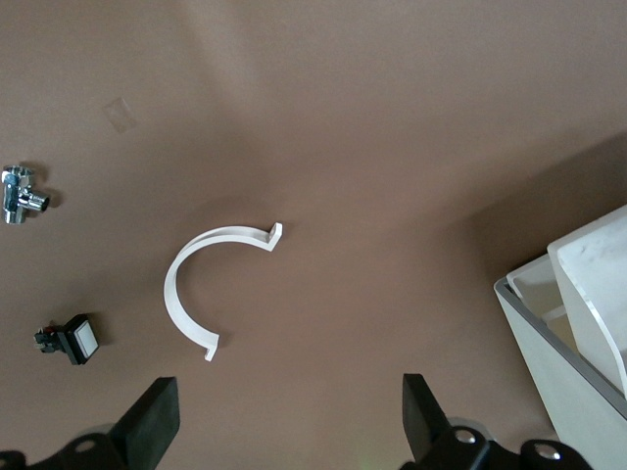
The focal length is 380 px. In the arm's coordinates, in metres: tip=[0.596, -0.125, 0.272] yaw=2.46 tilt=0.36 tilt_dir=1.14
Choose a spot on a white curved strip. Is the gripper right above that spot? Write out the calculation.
White curved strip: at (247, 235)
Spot straight below the gripper: (282, 189)
Error right in the picture ≈ -0.041 m
Error up in the picture ≈ -0.048 m
Picture right, in the arm's axes = (cos(yaw), sin(yaw)) = (cos(2.46), sin(2.46)) = (-0.777, 0.630)
Picture up, in the arm's axes = (-sin(yaw), cos(yaw)) = (-0.630, -0.777)
Move = error right × picture right + error up × picture up = -0.041 × (-0.777, 0.630) + (-0.048) × (-0.630, -0.777) = (0.062, 0.011) m
Goal = tip + move = (0.596, -0.125) + (0.062, 0.011) = (0.658, -0.114) m
Length of the move = √(0.062² + 0.011²) = 0.063 m
Lined up (within 0.02 m)? 0.063 ≥ 0.02, so no
